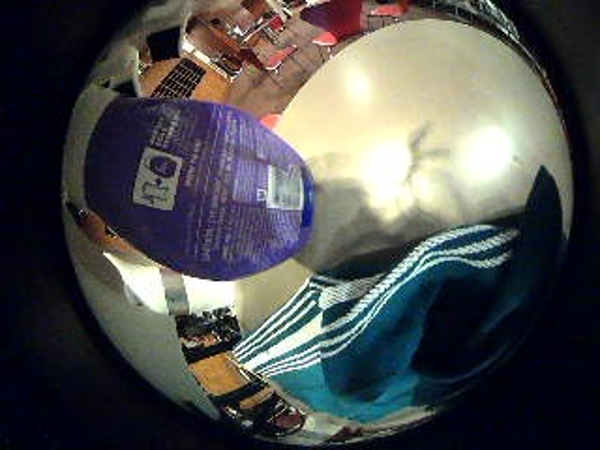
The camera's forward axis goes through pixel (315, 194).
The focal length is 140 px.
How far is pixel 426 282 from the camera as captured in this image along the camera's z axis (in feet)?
0.158

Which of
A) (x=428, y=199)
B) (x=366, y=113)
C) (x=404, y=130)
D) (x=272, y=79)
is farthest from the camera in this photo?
(x=272, y=79)

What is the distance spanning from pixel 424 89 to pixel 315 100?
0.134m

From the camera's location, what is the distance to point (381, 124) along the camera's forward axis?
0.120 meters

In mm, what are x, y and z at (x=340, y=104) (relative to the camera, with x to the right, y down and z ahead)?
(25, -100, 148)

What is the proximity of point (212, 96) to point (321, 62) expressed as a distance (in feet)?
8.255

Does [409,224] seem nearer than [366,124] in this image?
Yes

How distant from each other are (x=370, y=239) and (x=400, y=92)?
0.493ft

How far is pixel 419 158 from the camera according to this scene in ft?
0.323

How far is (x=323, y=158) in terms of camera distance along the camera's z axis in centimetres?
14.0

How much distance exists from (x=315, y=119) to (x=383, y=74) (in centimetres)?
10.5

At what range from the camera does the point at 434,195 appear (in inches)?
3.43

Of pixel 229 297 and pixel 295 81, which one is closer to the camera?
pixel 229 297

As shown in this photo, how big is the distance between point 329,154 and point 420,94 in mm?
120

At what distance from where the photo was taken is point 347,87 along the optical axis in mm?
150

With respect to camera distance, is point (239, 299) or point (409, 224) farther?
point (239, 299)

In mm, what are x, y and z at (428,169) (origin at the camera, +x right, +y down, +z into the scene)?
(87, -15, 93)

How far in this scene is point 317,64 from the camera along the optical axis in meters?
1.587

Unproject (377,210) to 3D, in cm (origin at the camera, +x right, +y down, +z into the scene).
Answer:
(4.6, 1.7, 10.5)

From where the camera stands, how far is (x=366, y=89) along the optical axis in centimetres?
13.7

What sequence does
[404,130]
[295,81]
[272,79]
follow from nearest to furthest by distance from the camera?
[404,130] < [295,81] < [272,79]

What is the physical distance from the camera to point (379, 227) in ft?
0.330

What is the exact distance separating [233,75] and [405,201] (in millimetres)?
4762
